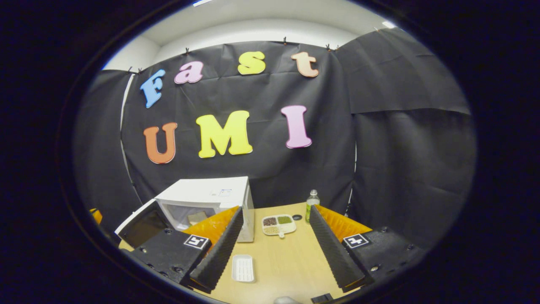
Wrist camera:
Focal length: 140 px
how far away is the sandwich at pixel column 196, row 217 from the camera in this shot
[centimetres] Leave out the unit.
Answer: 50.0
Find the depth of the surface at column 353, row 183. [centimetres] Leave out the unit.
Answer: 91.2
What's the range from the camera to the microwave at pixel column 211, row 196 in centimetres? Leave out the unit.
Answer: 46.5
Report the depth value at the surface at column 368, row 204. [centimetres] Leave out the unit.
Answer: 72.4
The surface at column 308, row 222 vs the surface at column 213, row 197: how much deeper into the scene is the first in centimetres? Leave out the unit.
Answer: 12.4
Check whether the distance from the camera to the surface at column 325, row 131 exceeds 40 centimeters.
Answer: yes
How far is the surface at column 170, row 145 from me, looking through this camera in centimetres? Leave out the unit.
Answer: 73.4
